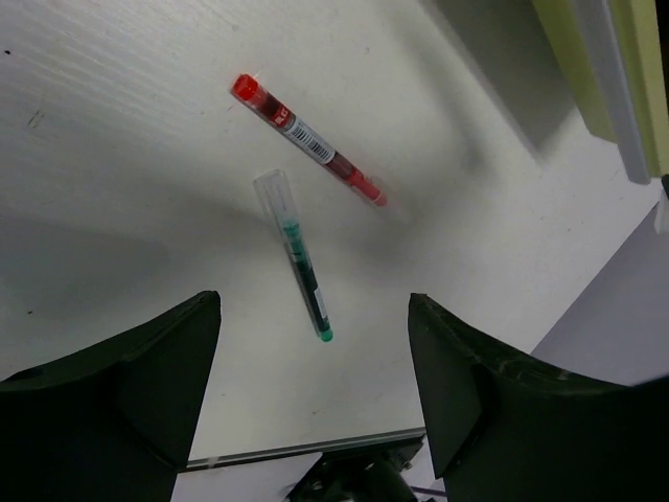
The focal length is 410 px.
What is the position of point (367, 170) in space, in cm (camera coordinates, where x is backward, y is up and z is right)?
(-23.3, 4.7, 2.3)

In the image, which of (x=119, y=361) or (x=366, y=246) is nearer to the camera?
(x=119, y=361)

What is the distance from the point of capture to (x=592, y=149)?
0.360 m

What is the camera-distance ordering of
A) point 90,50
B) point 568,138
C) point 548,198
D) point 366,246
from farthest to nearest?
point 548,198
point 568,138
point 366,246
point 90,50

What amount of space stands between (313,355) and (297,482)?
0.194 metres

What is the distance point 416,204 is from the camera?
27.2 centimetres

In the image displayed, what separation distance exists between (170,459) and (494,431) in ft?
0.261

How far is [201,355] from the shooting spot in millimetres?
129

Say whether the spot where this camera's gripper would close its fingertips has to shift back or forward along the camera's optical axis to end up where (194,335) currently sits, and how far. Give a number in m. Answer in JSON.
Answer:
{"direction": "back", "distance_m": 0.027}

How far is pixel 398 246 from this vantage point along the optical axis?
0.942 ft

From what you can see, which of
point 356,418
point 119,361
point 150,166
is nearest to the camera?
point 119,361

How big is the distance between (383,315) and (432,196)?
0.104 m

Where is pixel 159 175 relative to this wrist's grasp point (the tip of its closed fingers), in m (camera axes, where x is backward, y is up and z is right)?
(-0.023, 0.050, -0.065)

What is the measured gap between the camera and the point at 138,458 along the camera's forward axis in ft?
0.286

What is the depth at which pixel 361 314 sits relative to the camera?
12.15 inches

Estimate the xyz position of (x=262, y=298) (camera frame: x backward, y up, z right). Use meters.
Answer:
(-0.245, -0.026, -0.038)

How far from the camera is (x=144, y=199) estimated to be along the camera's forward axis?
0.571 feet

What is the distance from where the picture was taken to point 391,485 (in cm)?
44.1

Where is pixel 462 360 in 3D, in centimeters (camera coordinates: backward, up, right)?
(-8.7, -2.2, 2.9)

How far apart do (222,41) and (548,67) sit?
0.219 metres

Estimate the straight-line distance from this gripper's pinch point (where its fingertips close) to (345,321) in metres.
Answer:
0.159

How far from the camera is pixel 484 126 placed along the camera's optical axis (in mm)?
265

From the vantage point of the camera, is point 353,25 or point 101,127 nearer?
point 101,127

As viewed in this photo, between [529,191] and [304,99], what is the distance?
0.238m

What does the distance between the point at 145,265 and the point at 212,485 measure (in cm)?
22.7

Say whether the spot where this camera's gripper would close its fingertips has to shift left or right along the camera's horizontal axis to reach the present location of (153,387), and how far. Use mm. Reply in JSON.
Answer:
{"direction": "left", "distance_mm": 35}

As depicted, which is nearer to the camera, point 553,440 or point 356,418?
point 553,440
